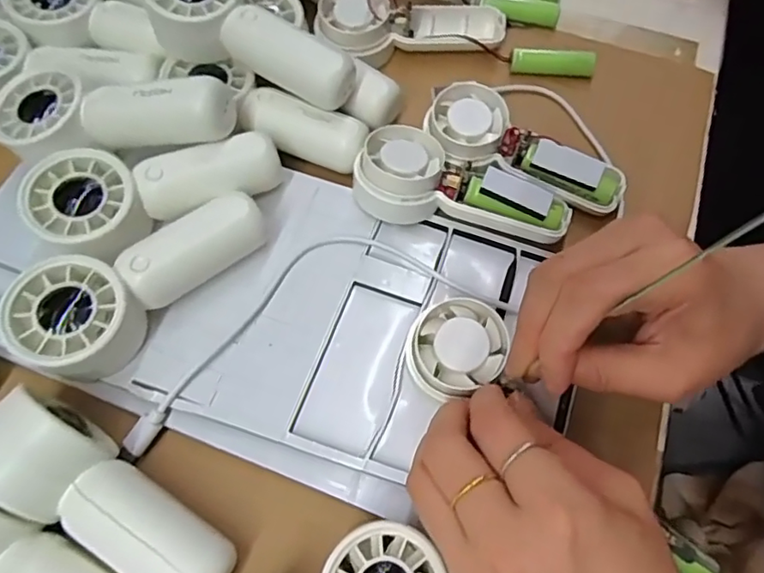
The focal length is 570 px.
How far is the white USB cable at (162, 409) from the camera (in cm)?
26.9
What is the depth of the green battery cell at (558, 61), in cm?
34.2
